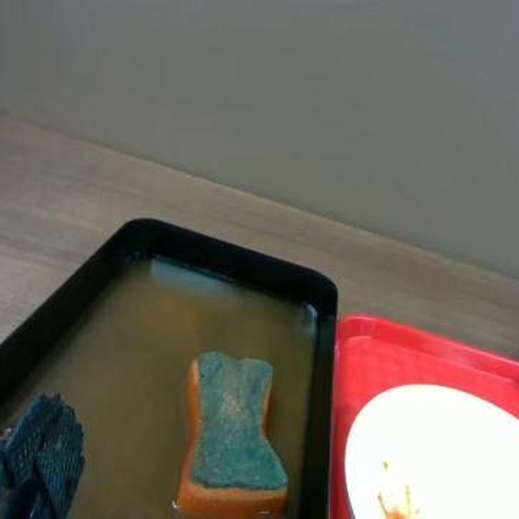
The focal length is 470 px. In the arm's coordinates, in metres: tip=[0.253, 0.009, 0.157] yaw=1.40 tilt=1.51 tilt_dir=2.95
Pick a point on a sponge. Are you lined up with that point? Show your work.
Sponge: pixel (234, 477)
Going straight down, the gripper lands: below the picture
Gap right in the picture ≈ 0.006 m
Gap up in the picture ≈ 0.080 m
Picture right, in the arm's axes = (cos(yaw), sin(yaw)) = (cos(1.40), sin(1.40)) = (0.170, 0.985)
Picture up, in the arm's axes = (-sin(yaw), cos(yaw)) = (-0.985, 0.170)
Move = gap right × picture right + gap up × picture up = 0.006 × (0.170, 0.985) + 0.080 × (-0.985, 0.170) = (-0.078, 0.020) m
Goal = tip + move = (0.253, 0.009) + (-0.078, 0.020) = (0.175, 0.029) m
Length of the move = √((-0.078)² + 0.020²) = 0.081 m
Lined up (within 0.02 m)? 0.081 ≥ 0.02, so no
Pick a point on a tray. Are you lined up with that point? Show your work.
Tray: pixel (173, 296)
Going straight down, the gripper lands: below the picture
Gap right in the picture ≈ -0.061 m
Gap up in the picture ≈ 0.243 m
Picture right, in the arm's axes = (cos(yaw), sin(yaw)) = (cos(1.40), sin(1.40)) = (0.170, 0.985)
Picture up, in the arm's axes = (-sin(yaw), cos(yaw)) = (-0.985, 0.170)
Move = gap right × picture right + gap up × picture up = -0.061 × (0.170, 0.985) + 0.243 × (-0.985, 0.170) = (-0.250, -0.019) m
Goal = tip + move = (0.253, 0.009) + (-0.250, -0.019) = (0.003, -0.010) m
Length of the move = √((-0.250)² + (-0.019)²) = 0.251 m
Lined up (within 0.02 m)? 0.251 ≥ 0.02, so no
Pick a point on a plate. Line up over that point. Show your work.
Plate: pixel (443, 453)
Going straight down, the gripper lands: below the picture
Gap right in the picture ≈ 0.153 m
Gap up in the picture ≈ 0.150 m
Picture right, in the arm's axes = (cos(yaw), sin(yaw)) = (cos(1.40), sin(1.40)) = (0.170, 0.985)
Picture up, in the arm's axes = (-sin(yaw), cos(yaw)) = (-0.985, 0.170)
Move = gap right × picture right + gap up × picture up = 0.153 × (0.170, 0.985) + 0.150 × (-0.985, 0.170) = (-0.122, 0.176) m
Goal = tip + move = (0.253, 0.009) + (-0.122, 0.176) = (0.131, 0.185) m
Length of the move = √((-0.122)² + 0.176²) = 0.214 m
Already lined up (within 0.02 m)? 0.214 ≥ 0.02, so no
